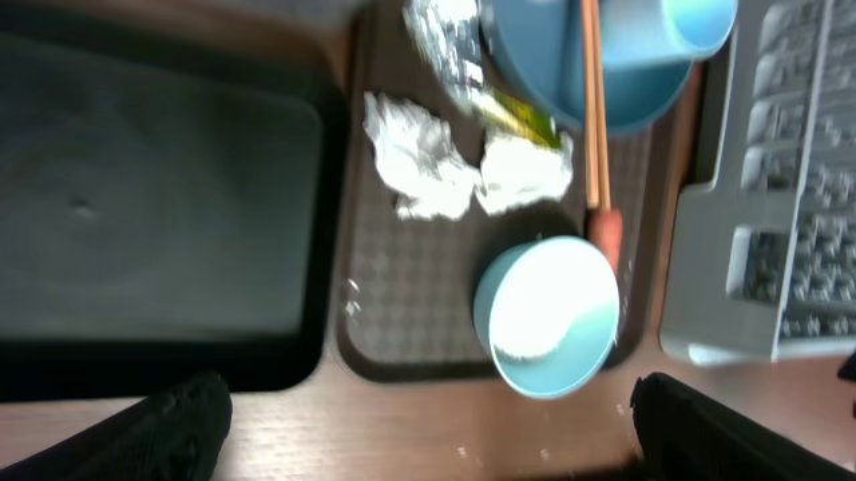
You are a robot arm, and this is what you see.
how far in front of the tool tip is the brown tray at (411,262), along the approach
No need to be exact. Write numbers in words. Answer: Twenty-one centimetres.
Determine how far the end effector tips are from the black tray at (174,140). No need to be exact. Write numbers in words. Answer: Twenty-three centimetres.
Should the end effector go left or right so it's aligned with the brown tray at (411,262)? Answer: Left.
